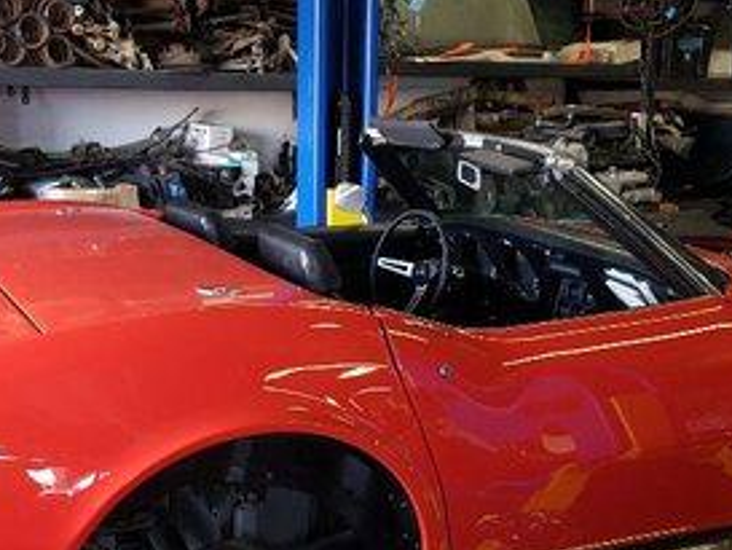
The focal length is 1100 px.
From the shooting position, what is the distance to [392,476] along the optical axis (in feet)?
6.49

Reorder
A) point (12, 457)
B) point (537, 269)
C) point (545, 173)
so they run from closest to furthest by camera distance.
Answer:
point (12, 457)
point (545, 173)
point (537, 269)

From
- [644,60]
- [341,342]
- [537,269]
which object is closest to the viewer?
[341,342]

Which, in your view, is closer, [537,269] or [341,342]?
[341,342]

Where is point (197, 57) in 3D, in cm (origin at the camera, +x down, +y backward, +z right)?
(-100, -513, -78)

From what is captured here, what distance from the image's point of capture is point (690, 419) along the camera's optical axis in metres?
2.27

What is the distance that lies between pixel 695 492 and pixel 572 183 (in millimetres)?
717

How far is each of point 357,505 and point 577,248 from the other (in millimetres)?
1021

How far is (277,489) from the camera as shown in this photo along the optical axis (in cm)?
210

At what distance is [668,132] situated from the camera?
695cm

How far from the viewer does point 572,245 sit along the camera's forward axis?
2.83 metres

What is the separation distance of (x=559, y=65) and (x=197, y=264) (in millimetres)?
4456

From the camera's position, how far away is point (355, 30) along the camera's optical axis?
4.66 m

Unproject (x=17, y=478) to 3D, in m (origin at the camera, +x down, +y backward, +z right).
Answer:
(0.31, -1.66, -0.53)

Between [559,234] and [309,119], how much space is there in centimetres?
198

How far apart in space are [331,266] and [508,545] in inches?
25.6

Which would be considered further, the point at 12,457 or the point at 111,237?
the point at 111,237

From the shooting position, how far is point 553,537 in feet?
7.13

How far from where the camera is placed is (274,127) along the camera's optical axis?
6.01 m

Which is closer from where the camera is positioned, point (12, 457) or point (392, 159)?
point (12, 457)

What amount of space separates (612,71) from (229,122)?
2303 mm

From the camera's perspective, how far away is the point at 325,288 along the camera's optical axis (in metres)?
2.21

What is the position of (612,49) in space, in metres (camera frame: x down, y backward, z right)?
(-1.32, -6.56, 1.45)
